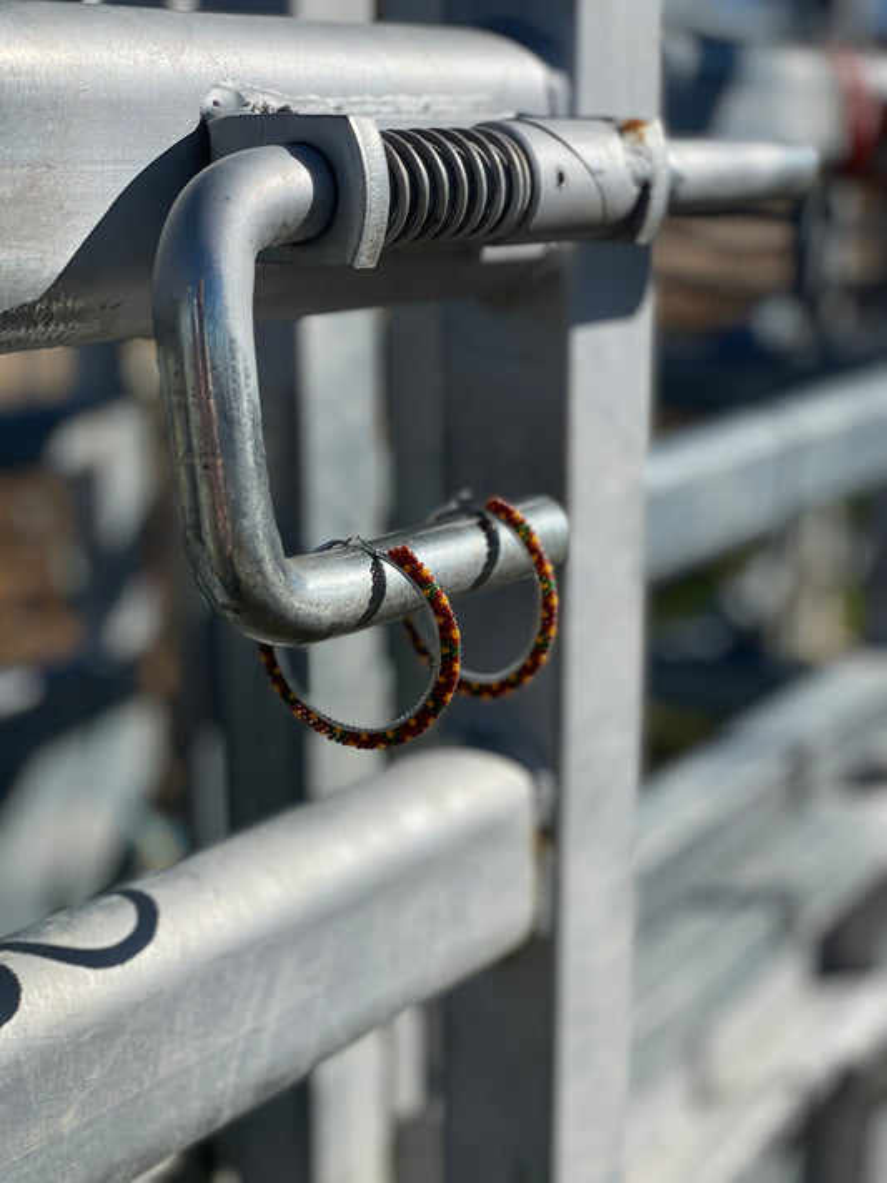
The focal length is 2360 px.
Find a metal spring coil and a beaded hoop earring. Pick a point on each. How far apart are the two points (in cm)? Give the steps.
Metal spring coil: at (455, 185), depth ≈ 64.1 cm
Beaded hoop earring: at (435, 684), depth ≈ 62.2 cm
Difference across the image ≈ 13.5 cm
Depth difference = 64.1 − 62.2 = 1.9 cm
Straight-line distance = √(difference across the image² + depth difference²) = √(13.5² + 1.9²) = 13.6 cm
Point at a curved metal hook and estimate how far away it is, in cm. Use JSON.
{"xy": [235, 415], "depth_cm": 58.5}
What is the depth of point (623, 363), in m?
0.814
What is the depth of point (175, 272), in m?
0.585
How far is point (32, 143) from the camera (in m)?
0.586
